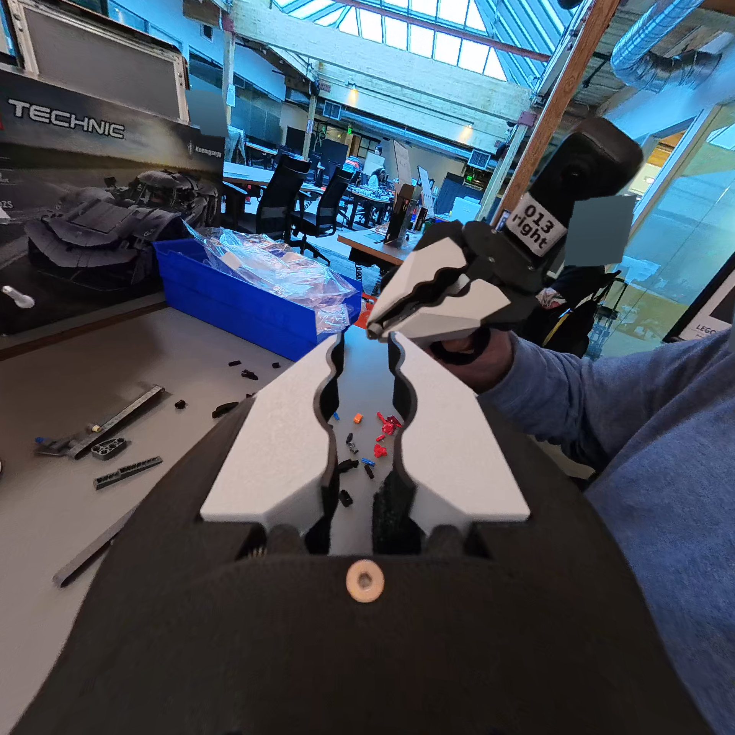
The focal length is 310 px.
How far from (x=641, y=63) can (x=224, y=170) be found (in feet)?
13.469

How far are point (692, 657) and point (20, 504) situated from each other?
451 millimetres

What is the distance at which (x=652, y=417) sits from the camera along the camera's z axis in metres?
0.301

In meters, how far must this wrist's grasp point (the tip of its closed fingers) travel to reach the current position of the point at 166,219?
0.535

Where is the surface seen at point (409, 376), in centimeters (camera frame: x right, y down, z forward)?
(1.4, 0.3, 10.2)

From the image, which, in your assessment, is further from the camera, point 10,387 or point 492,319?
point 10,387

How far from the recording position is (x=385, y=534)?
28.5cm

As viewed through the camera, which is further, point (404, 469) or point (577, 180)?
point (577, 180)

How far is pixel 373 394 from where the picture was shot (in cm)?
48.6

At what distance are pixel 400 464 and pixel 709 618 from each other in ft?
0.797

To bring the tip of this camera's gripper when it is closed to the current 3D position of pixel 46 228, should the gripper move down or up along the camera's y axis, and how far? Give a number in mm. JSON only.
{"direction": "up", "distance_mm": 147}

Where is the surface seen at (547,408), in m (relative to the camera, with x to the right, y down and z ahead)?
(0.222, 0.051, 0.379)

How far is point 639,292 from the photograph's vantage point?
325.9 cm

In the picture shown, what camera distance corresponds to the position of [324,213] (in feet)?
10.288

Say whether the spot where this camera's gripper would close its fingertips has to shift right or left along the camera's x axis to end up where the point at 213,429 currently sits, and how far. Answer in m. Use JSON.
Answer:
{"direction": "left", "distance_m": 0.042}

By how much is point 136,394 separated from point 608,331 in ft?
14.865

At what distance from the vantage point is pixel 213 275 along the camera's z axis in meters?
0.456

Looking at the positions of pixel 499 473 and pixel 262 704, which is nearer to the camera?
pixel 262 704

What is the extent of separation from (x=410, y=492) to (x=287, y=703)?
1.55 inches

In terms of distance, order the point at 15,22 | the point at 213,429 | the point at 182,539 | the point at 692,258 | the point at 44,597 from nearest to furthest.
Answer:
the point at 182,539 → the point at 213,429 → the point at 44,597 → the point at 15,22 → the point at 692,258

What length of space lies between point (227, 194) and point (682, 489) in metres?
2.648

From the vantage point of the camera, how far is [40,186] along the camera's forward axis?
0.340 metres

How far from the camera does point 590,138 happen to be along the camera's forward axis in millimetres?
172

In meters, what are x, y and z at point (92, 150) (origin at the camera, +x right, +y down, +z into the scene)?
(-0.332, -0.263, 0.373)

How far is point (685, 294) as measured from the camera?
266.7 cm

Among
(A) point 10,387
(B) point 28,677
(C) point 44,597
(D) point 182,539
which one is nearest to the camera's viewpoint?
(D) point 182,539

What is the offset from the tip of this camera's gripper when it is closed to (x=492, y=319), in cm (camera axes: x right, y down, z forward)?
(7.6, -1.4, 3.5)
